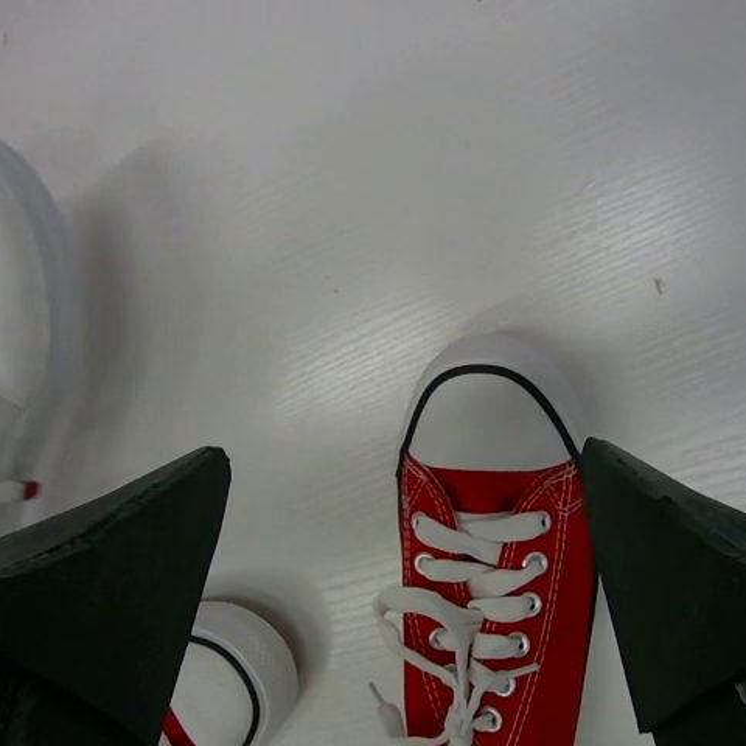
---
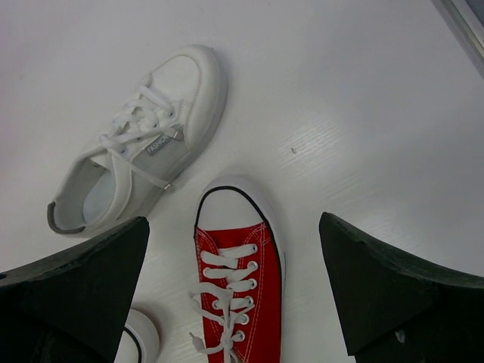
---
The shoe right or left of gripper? left
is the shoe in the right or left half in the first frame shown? left
